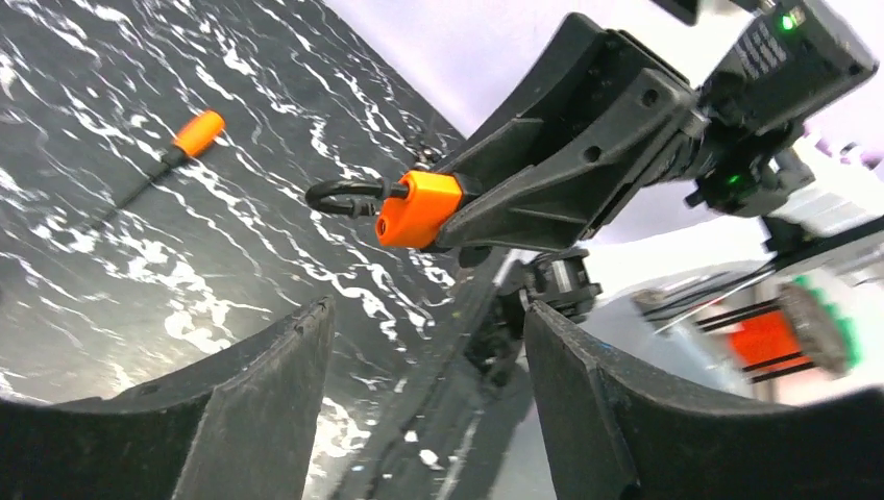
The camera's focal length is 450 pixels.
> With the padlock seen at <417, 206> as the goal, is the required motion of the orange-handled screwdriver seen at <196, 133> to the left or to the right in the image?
Right
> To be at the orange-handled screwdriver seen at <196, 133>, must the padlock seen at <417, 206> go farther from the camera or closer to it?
Farther
